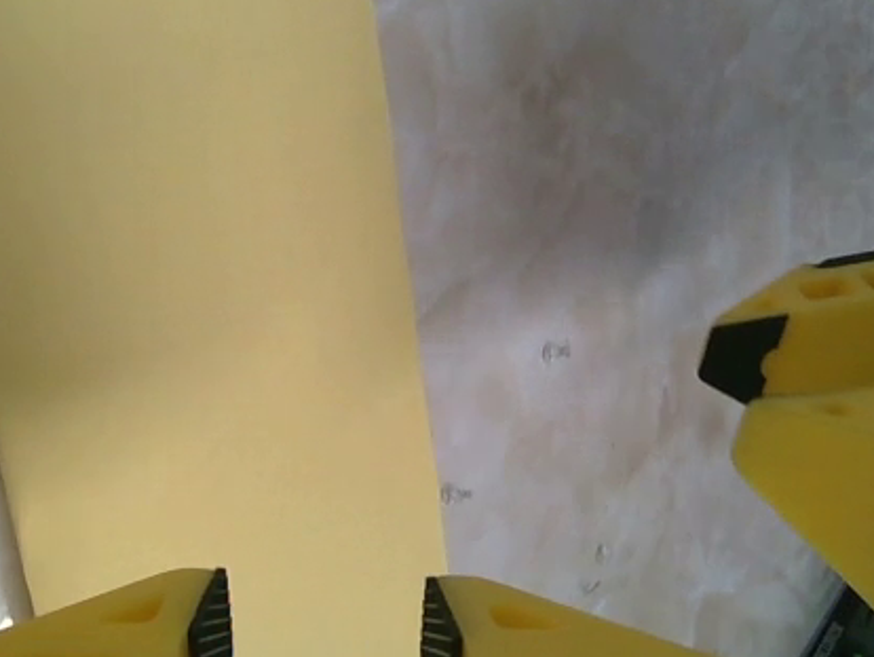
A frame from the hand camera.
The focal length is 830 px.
Query: I'm teleoperating. How do I nudge the gripper in its own frame to get to the yellow paper located at (131, 7)?
(A) 32 millimetres left / 57 millimetres down / 72 millimetres forward
(B) 32 millimetres right / 57 millimetres up / 72 millimetres forward
(C) 32 millimetres right / 57 millimetres down / 72 millimetres forward
(D) 32 millimetres left / 57 millimetres up / 72 millimetres forward
Result: (D)
